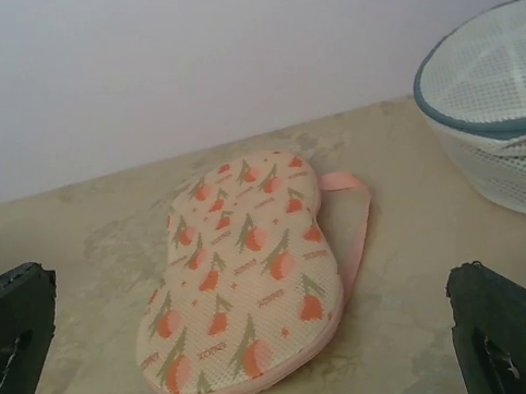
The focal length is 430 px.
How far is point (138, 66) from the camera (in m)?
0.649
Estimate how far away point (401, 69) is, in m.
0.588
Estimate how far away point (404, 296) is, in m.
0.342
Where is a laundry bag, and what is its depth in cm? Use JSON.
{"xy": [505, 87], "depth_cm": 30.3}
